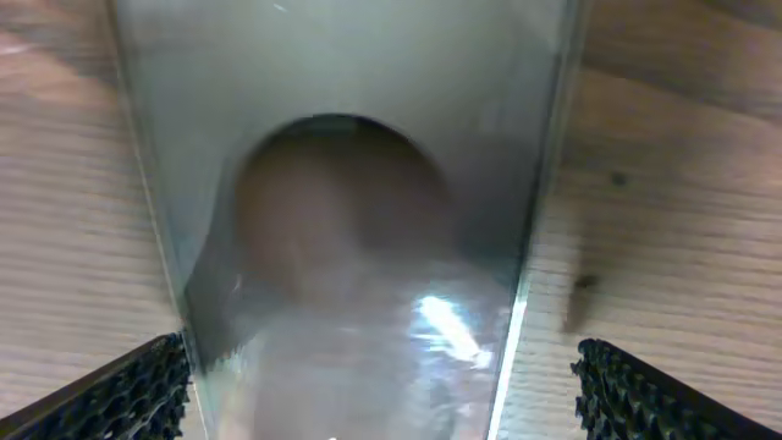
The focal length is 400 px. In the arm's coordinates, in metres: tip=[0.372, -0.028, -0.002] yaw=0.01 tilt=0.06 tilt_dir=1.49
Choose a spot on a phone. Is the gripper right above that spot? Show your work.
Phone: at (354, 245)
Where the gripper would land: (390, 336)
Offset right in the picture ≈ -0.009 m
Offset up in the picture ≈ 0.027 m
Picture right, in the arm's axes = (cos(yaw), sin(yaw)) = (cos(0.01), sin(0.01)) = (1.000, 0.010)
Picture up, in the arm's axes = (-sin(yaw), cos(yaw)) = (-0.010, 1.000)
Move = offset right × picture right + offset up × picture up = -0.009 × (1.000, 0.010) + 0.027 × (-0.010, 1.000) = (-0.009, 0.027) m
Target = tip + move = (0.372, -0.028) + (-0.009, 0.027) = (0.363, -0.001) m
Distance to move = √((-0.009)² + 0.027²) = 0.028 m
Lined up (within 0.02 m)? 0.028 ≥ 0.02, so no
